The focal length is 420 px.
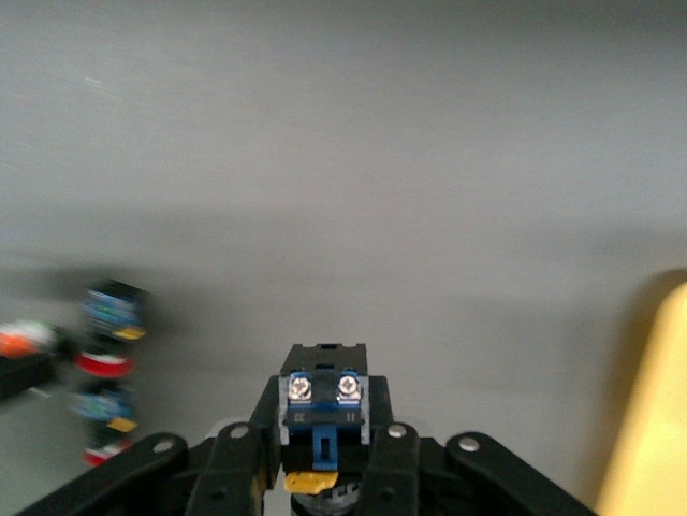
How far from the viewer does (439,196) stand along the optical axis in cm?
32.7

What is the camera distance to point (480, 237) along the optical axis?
333mm

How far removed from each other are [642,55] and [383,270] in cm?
24.0

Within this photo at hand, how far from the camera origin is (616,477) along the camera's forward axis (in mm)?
379

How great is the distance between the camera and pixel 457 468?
0.104 meters

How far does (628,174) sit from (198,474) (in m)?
0.345

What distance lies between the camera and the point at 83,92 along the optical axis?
329 millimetres

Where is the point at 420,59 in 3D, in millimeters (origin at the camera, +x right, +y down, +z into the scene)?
(54, -146, 301)

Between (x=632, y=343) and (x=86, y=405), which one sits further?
(x=86, y=405)

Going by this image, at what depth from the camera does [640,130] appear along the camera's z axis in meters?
0.302

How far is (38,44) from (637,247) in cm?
49.5

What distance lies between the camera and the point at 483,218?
1.080 feet

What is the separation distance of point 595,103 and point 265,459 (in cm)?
32.1

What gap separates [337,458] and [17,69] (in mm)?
391

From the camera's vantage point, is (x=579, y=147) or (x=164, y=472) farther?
(x=579, y=147)

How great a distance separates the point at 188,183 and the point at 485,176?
0.239 meters

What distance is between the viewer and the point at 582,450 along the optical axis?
377mm

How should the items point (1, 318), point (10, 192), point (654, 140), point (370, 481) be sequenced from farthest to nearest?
point (1, 318) → point (10, 192) → point (654, 140) → point (370, 481)

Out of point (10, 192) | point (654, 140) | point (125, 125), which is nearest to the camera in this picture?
point (654, 140)

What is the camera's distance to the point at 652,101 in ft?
0.971

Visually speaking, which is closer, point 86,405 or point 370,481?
point 370,481

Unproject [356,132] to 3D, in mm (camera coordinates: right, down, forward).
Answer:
(8, -97, 319)

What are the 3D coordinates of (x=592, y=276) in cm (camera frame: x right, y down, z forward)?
(19.8, 1.4, 33.3)
